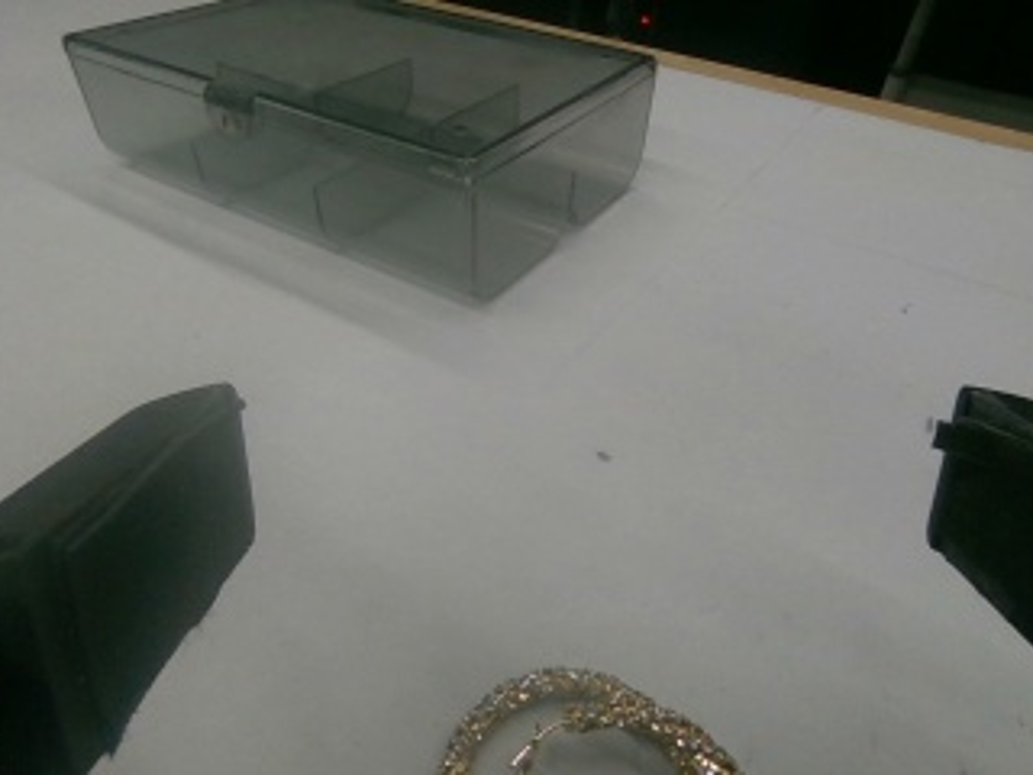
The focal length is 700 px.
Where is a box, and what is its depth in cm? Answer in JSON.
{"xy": [424, 137], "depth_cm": 19.5}
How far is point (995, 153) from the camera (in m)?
0.351
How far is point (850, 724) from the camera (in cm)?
12.7
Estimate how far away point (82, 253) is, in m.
0.234
